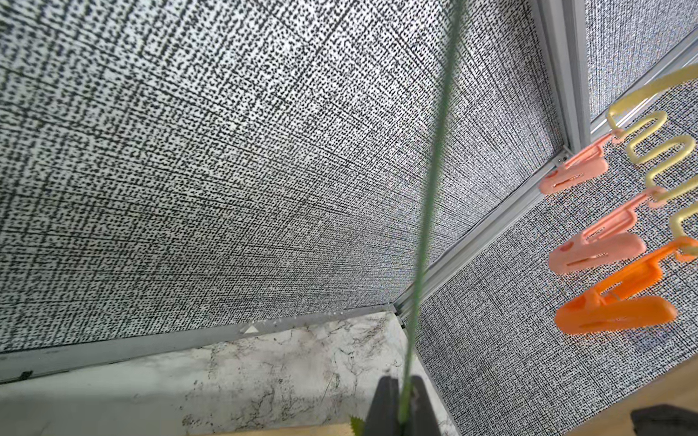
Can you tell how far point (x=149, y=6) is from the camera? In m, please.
0.176 m
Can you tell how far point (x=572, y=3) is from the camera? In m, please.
0.230 m
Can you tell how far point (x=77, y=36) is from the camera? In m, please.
0.176 m
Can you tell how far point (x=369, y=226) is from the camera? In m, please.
0.433 m
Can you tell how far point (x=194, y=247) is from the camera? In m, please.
0.311 m
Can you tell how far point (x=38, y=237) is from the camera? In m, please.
0.242 m
